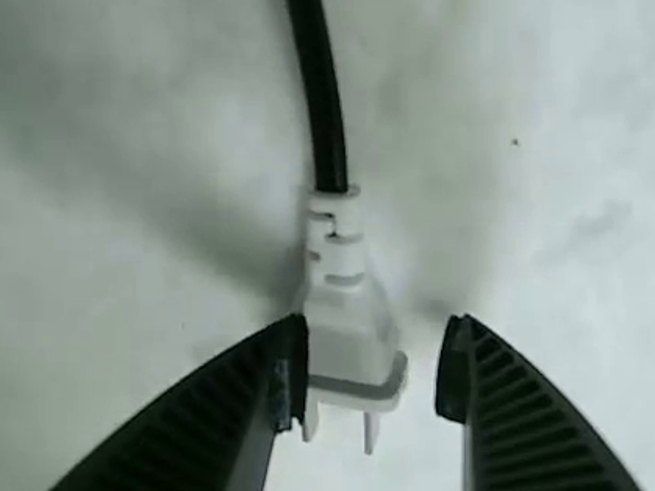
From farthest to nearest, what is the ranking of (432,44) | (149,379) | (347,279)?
(149,379) > (347,279) > (432,44)

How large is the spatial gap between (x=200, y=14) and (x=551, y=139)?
52 millimetres

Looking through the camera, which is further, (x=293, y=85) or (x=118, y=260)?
(x=118, y=260)

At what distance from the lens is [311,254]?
11.7 cm

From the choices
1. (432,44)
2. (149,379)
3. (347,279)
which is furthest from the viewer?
(149,379)

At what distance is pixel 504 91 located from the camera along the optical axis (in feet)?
0.324

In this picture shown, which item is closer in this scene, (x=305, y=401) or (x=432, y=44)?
(x=432, y=44)

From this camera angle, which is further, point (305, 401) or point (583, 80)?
point (305, 401)

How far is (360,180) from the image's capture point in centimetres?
11.0

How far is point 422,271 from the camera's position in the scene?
11.9cm

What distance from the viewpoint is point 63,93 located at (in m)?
0.107

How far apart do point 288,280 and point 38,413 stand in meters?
0.070

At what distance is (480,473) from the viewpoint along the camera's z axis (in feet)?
0.302

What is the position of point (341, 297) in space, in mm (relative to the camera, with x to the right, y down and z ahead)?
(2, 9, 119)

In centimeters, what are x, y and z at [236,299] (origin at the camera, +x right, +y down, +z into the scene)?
(-1.6, 1.0, 12.8)

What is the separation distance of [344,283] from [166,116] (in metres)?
0.039

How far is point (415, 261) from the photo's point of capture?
11.8cm

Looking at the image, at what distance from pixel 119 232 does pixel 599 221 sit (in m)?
0.078

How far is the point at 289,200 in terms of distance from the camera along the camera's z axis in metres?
0.114

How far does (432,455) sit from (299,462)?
0.029 metres

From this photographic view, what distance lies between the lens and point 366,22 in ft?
0.313

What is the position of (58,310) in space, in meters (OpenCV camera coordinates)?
(-0.051, 0.012, 0.134)

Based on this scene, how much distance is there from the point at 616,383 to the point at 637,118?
5.4 centimetres
